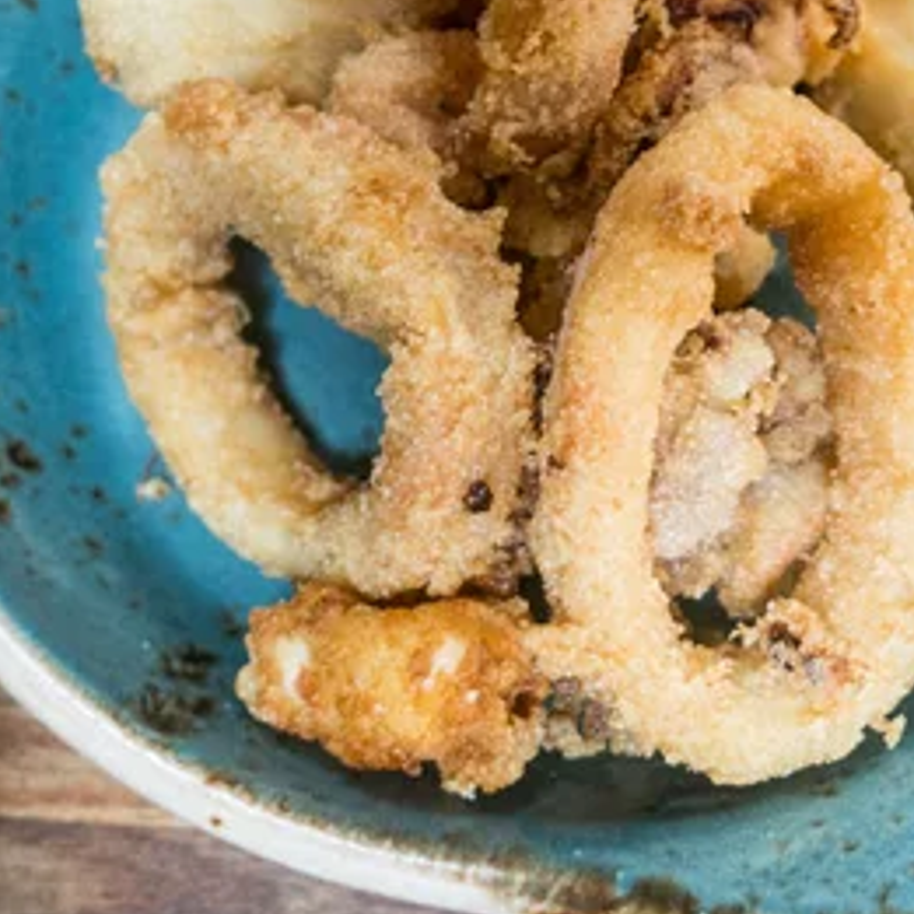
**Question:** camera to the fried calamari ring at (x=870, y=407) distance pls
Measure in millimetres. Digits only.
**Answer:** 288

